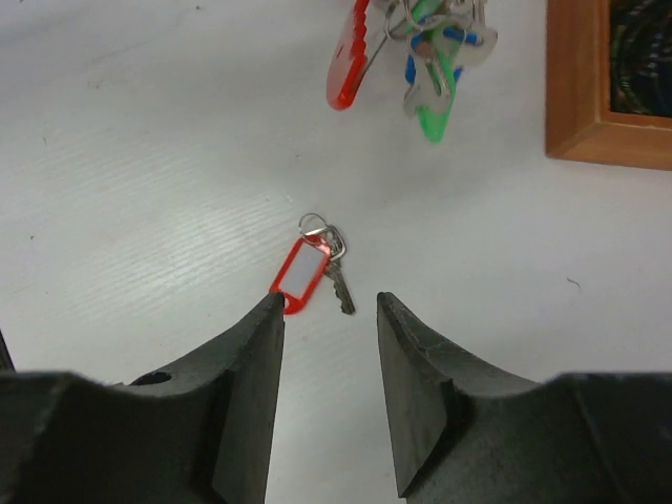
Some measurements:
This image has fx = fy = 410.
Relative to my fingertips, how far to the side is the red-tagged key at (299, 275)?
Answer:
Left: 18 mm.
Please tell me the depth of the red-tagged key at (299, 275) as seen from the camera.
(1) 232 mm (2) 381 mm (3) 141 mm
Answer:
(1) 232 mm
